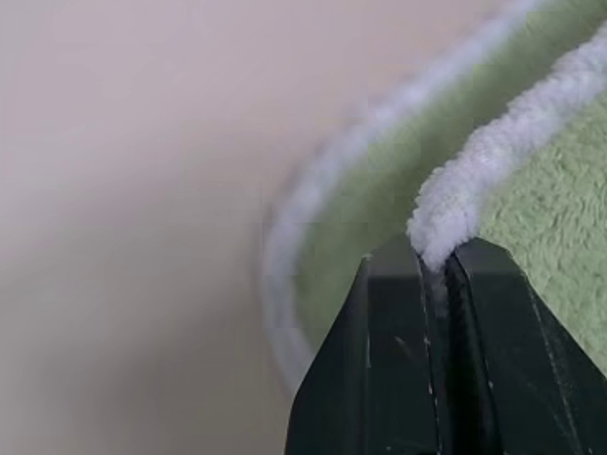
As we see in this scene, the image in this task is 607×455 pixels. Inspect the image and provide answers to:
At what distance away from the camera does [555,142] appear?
0.10 metres

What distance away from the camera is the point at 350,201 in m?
0.12

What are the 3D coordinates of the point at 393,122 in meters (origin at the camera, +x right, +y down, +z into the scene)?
(0.018, -0.021, 0.127)

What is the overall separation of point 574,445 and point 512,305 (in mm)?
17

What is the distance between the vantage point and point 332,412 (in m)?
0.06

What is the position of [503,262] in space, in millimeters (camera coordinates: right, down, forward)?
(24, 4, 77)

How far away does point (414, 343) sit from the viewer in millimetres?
68

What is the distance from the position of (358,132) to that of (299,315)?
0.04 metres

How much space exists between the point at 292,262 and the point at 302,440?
0.215 feet

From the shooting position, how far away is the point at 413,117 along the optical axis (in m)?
0.12

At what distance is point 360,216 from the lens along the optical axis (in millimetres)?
120

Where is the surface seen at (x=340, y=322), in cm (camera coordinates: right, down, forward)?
(0.4, 1.1, 7.4)

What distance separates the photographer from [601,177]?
9.7 centimetres

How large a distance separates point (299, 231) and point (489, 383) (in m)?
0.07

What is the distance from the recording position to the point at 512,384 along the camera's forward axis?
0.206 ft

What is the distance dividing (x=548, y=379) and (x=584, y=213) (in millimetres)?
42

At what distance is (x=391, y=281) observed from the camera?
0.08m

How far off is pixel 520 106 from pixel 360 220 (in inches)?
1.38
